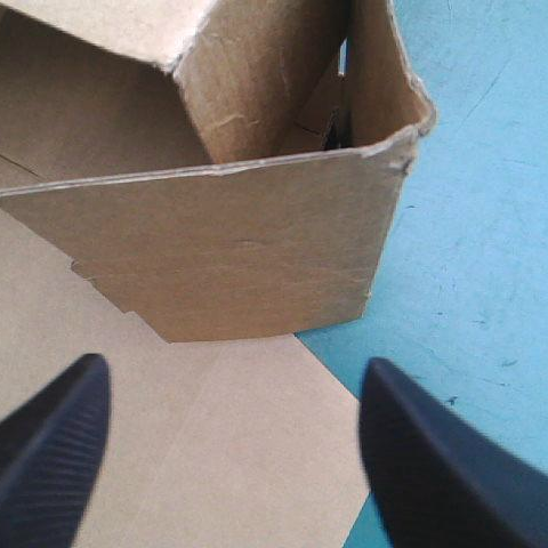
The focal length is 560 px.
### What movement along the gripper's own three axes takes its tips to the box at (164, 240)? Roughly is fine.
Left: 20 millimetres; up: 15 millimetres; forward: 56 millimetres.

